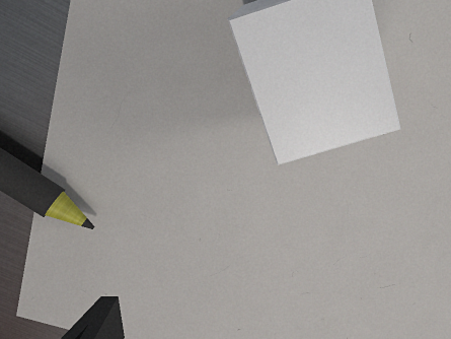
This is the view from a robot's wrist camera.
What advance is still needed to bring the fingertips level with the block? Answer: 80 mm
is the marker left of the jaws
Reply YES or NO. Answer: YES
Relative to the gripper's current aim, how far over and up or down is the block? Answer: 0 mm to the left / 38 mm up
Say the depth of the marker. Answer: 234 mm
